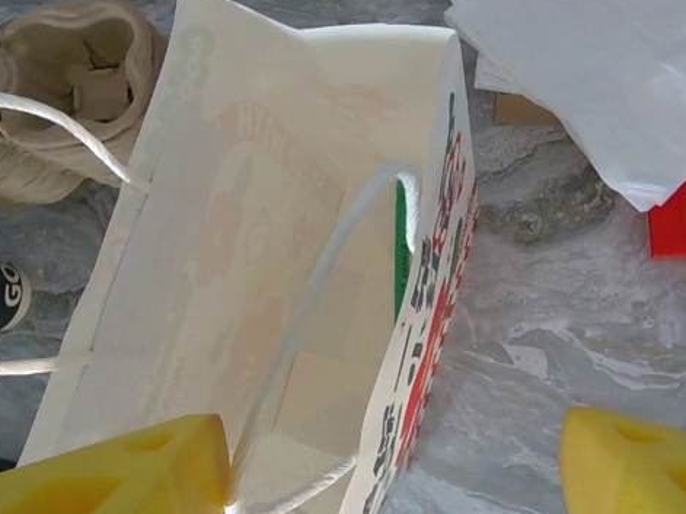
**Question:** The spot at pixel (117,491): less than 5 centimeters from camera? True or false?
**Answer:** false

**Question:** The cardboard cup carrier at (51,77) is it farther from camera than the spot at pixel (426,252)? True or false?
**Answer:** true

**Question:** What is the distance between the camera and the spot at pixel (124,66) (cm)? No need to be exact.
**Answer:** About 42 centimeters.

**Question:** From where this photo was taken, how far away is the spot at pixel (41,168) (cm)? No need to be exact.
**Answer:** About 44 centimeters.

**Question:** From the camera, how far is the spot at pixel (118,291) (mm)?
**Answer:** About 205 millimeters from the camera.

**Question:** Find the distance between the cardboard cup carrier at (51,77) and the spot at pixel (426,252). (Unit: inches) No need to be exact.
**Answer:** Just about 14 inches.

